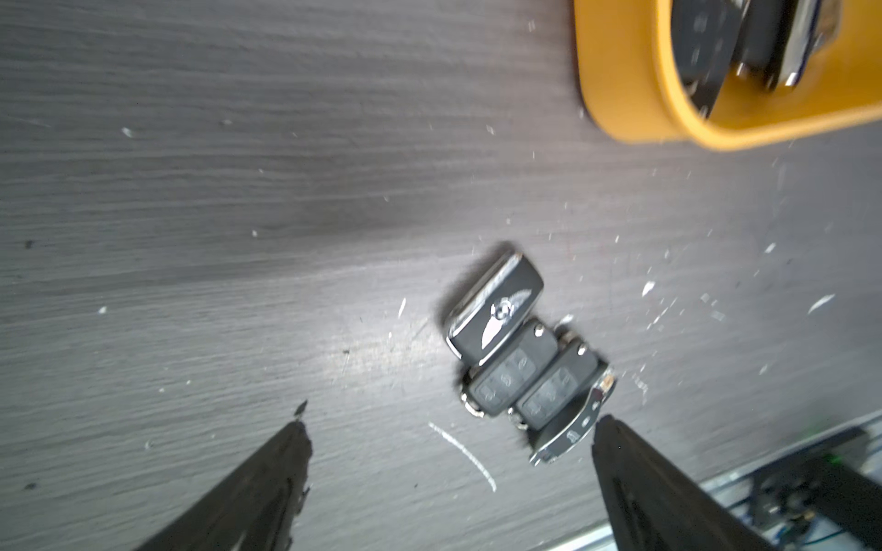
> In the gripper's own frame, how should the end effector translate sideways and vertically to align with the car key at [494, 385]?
right by 2.8 centimeters, then down by 5.4 centimeters
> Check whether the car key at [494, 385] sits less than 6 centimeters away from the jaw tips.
no
